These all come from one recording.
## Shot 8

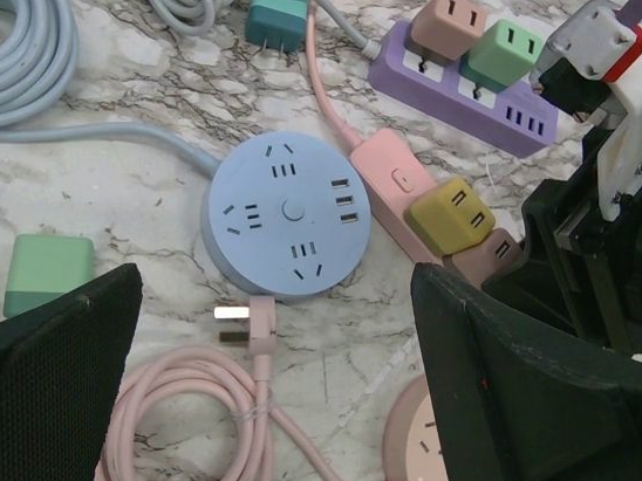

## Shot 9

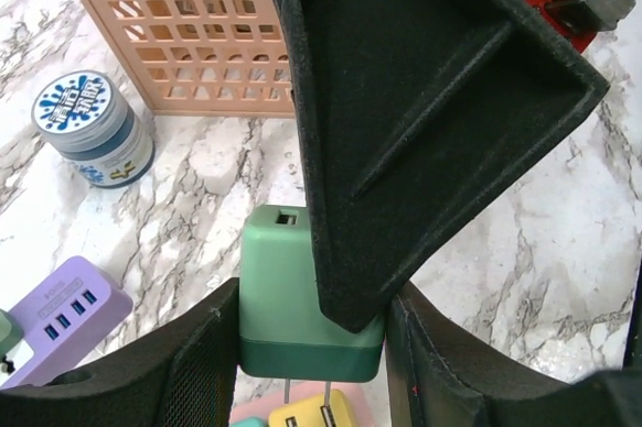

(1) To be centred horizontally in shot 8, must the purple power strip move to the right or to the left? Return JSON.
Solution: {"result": "left"}
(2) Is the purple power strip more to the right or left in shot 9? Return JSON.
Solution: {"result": "left"}
